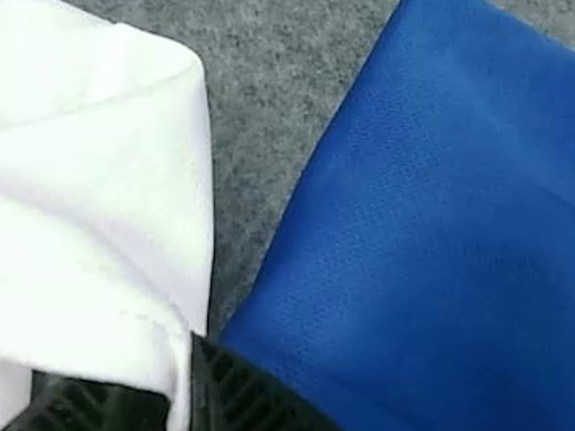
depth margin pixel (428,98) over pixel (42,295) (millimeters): 50
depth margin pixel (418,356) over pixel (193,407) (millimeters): 22
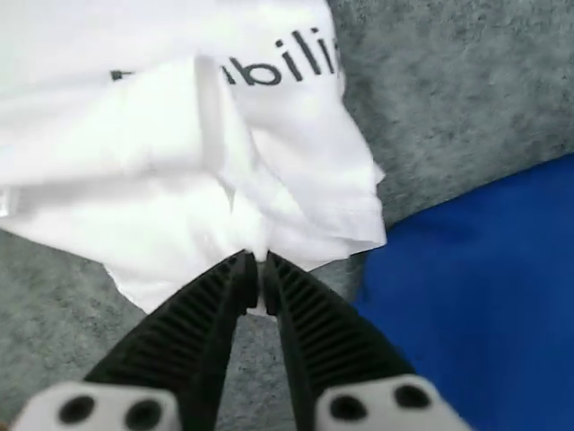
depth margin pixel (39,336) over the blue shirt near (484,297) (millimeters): 40
